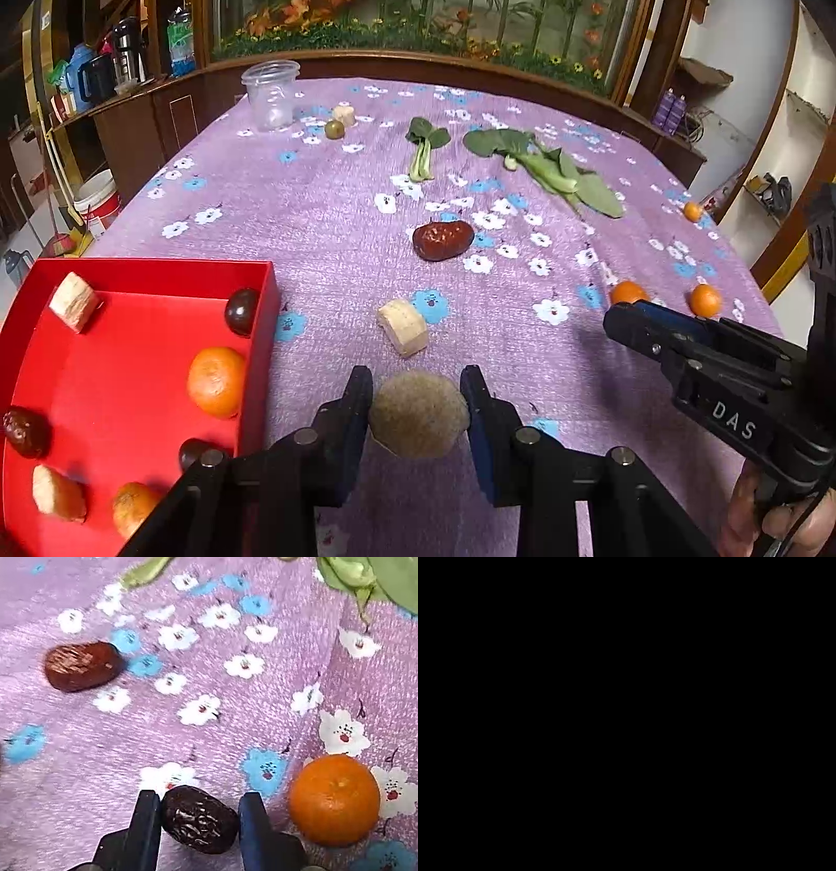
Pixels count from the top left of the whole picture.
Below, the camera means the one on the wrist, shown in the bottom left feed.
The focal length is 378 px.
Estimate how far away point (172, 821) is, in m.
0.119
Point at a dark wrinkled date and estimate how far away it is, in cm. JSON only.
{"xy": [199, 820], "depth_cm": 11.7}
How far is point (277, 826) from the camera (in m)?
0.137
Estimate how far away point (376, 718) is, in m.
0.161
